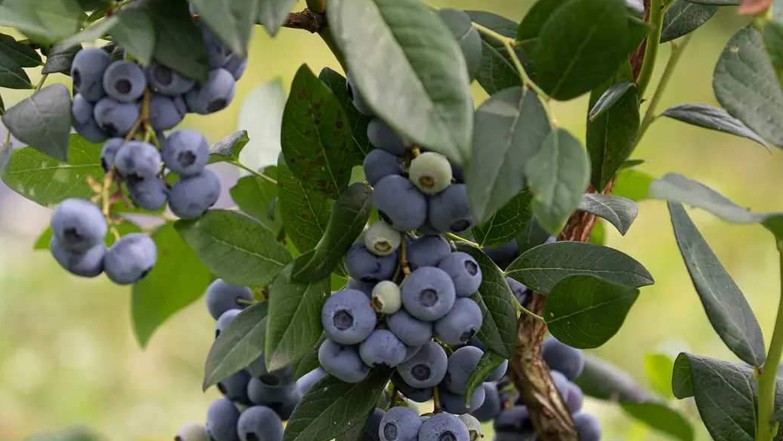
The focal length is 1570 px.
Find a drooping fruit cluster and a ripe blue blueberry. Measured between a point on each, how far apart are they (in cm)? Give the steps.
Drooping fruit cluster: at (138, 156), depth ≈ 43.3 cm
Ripe blue blueberry: at (78, 225), depth ≈ 43.4 cm
Gap across the image ≈ 2.5 cm
Depth gap = 43.4 - 43.3 = 0.1 cm
Straight-line distance = √(gap across the image² + depth gap²) = √(2.5² + 0.1²) = 2.5 cm
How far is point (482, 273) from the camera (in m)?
0.48
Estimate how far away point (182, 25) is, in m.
0.43
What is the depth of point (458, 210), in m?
0.45
